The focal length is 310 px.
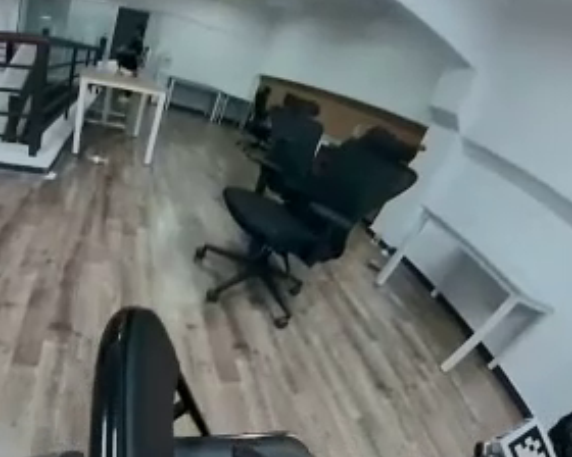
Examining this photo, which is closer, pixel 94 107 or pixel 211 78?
pixel 94 107

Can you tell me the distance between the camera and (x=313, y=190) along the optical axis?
1.884 metres

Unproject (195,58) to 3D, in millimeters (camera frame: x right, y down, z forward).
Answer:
(-1655, -3712, 6313)

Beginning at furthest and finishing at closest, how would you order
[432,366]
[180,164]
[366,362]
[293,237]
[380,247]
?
[380,247], [180,164], [432,366], [366,362], [293,237]

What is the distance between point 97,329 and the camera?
0.990 metres

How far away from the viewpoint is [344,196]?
5.650ft

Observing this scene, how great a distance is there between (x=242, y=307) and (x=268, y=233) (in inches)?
18.21

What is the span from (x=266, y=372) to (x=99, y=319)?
76.9 centimetres

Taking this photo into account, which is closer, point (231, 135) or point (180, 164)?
point (180, 164)

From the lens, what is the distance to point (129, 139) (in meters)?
3.361

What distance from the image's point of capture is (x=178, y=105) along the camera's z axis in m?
6.626

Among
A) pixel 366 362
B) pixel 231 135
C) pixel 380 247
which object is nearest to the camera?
pixel 366 362

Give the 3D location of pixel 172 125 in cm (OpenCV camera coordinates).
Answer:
(-176.2, -179.4, 497.6)

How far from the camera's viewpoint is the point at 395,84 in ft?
13.499

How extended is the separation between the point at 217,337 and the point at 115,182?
64.03 inches

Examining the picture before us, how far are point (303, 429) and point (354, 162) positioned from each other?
138.5 centimetres

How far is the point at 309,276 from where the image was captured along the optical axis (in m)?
2.265

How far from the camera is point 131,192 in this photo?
216.4cm

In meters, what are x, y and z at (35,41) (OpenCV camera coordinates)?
(-1.475, -1.387, 1.536)

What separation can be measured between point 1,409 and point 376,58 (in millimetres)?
5218

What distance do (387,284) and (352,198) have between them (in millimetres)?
1472

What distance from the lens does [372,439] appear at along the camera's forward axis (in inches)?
48.60

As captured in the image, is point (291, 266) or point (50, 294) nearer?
point (50, 294)
